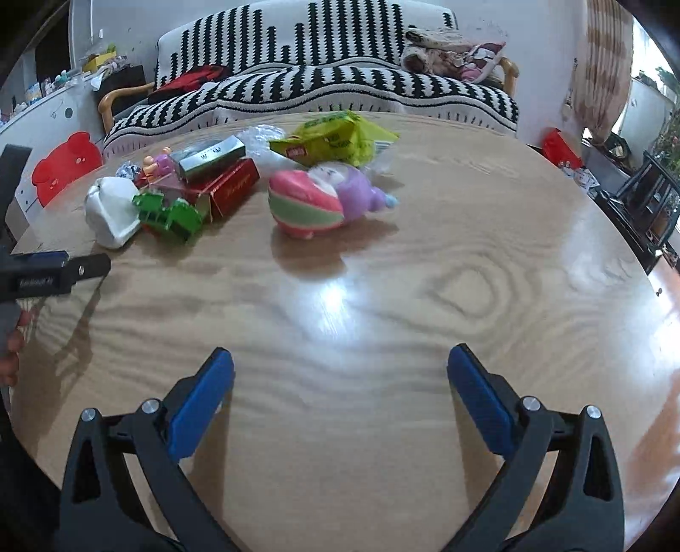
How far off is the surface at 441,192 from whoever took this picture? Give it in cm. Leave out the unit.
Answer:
21.1
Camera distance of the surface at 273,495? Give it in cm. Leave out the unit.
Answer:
7.7
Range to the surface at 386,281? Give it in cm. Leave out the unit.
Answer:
14.8
